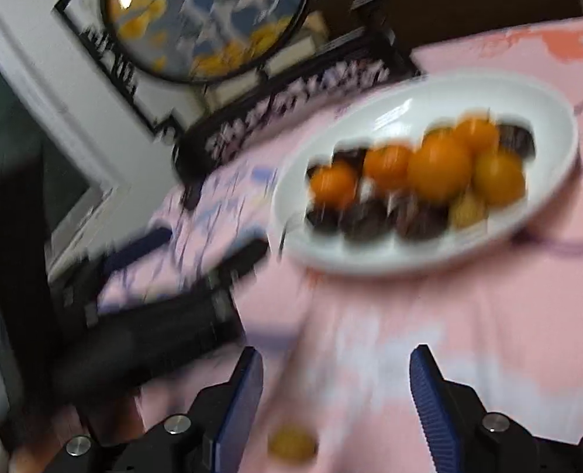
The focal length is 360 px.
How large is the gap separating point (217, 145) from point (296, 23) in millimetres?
225

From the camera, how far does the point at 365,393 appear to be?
0.582ft

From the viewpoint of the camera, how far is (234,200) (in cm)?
44.6

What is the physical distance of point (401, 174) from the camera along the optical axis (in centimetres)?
25.3

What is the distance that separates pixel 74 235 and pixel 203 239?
1.111 metres

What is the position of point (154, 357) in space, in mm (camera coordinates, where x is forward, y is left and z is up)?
(126, 54, -45)

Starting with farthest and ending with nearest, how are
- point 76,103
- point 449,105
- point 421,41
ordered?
point 76,103 > point 421,41 > point 449,105

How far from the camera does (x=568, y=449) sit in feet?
0.187

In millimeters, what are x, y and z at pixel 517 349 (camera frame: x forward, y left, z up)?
(144, -109, -54)

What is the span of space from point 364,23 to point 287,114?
17.6cm

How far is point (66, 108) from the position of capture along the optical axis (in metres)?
1.121

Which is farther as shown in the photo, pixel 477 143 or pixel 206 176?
pixel 206 176

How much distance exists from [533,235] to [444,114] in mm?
180

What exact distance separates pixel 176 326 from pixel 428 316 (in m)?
0.135

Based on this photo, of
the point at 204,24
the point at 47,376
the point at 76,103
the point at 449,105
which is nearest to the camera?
the point at 47,376

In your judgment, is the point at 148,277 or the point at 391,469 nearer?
the point at 391,469

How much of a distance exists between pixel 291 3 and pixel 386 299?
15.83 inches

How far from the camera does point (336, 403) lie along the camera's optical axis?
18.2cm

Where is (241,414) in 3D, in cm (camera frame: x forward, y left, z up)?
(9.2, 1.5, -5.0)

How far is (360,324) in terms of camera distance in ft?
0.698

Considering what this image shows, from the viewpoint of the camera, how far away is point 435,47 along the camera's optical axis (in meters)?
0.496

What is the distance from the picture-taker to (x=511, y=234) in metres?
0.193

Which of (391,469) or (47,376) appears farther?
(391,469)
